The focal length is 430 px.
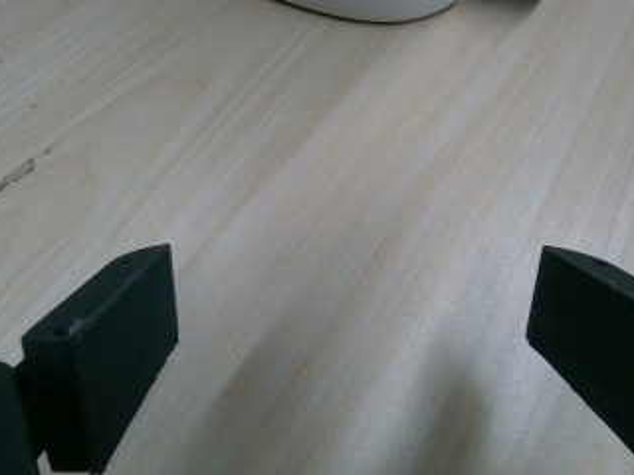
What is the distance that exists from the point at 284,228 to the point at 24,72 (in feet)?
0.428

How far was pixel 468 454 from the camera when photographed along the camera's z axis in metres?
0.109

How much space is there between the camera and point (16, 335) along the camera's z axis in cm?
12.2

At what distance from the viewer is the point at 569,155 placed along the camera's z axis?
15.4 cm

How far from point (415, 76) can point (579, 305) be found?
122 millimetres

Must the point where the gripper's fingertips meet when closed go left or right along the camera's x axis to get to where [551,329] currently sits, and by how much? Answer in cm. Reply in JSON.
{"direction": "right", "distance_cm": 3.8}

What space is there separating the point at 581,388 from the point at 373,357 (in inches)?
2.06

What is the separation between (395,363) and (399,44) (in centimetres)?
13.3

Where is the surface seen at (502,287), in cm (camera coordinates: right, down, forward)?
(5.6, 1.5, 13.0)

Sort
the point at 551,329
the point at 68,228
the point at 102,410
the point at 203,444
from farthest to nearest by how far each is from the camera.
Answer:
the point at 68,228 → the point at 203,444 → the point at 551,329 → the point at 102,410

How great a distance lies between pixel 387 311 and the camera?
0.126 metres

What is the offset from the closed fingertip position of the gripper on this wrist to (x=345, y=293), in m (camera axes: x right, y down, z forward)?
(-0.001, 0.010, 0.016)

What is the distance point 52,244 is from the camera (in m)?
0.136

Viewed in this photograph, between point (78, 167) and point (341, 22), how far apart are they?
0.124 meters

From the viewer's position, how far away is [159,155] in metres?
0.153

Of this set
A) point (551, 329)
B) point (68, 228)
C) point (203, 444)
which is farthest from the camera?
point (68, 228)

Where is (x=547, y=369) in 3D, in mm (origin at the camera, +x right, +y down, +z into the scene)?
(64, 36, 119)

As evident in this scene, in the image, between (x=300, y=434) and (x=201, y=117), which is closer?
(x=300, y=434)

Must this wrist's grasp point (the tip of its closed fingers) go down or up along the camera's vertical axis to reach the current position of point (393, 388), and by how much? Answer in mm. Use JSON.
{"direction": "down", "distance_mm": 35}

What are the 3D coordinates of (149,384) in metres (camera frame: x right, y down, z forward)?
(-0.032, 0.028, 0.082)

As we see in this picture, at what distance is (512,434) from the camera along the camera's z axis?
0.364 ft

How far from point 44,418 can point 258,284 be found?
73 mm

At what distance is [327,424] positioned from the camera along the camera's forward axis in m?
0.112

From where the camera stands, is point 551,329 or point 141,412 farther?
point 141,412

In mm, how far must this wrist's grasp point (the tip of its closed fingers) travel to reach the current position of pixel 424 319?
31

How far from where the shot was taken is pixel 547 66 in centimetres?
17.6

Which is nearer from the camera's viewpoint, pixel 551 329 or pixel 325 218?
pixel 551 329
